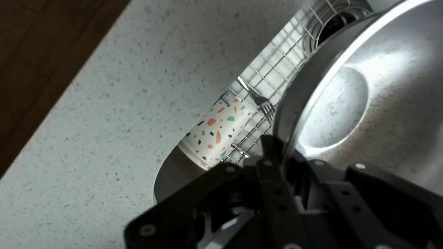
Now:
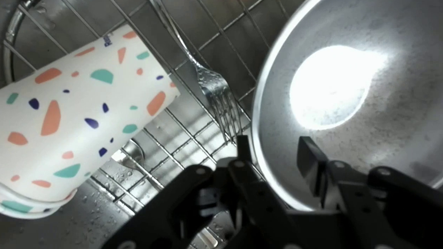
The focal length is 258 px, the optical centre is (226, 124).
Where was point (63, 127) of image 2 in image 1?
[222, 139]
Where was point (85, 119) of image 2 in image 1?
[228, 135]
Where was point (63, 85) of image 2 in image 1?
[219, 125]
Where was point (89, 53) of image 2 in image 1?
[223, 110]
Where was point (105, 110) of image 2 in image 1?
[233, 130]
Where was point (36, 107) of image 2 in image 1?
[212, 135]
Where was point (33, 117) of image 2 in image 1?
[213, 138]
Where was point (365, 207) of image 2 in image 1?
on the gripper
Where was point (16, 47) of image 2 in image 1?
hidden
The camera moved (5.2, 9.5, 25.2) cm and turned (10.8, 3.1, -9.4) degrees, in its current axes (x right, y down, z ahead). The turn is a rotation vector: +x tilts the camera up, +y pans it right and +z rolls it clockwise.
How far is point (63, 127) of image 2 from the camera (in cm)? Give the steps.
Same point in image 1: (222, 139)
Lens distortion: small
Without the rotation = (222, 139) rotated by (-10.8, -3.1, 9.4) degrees = (201, 187)
Disparity in x = 201 - 63 = 138 px
Pixels from centre = 201 - 226 = -25 px
Depth = (focal length * move right - pixels from centre * move ahead) / disparity = (258 * 5.2 - (-25) * 25.2) / 138 = (1341.6 - (-630)) / 138 = 1971.6 / 138 = 14.3 cm
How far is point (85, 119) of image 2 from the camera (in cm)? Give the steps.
Same point in image 1: (228, 135)
Lens distortion: small
Without the rotation = (228, 135) rotated by (-10.8, -3.1, 9.4) degrees = (208, 184)
Disparity in x = 208 - 85 = 123 px
Pixels from centre = 208 - 226 = -18 px
Depth = (focal length * move right - pixels from centre * move ahead) / disparity = (258 * 5.2 - (-18) * 25.2) / 123 = (1341.6 - (-453.6)) / 123 = 1795.2 / 123 = 14.6 cm
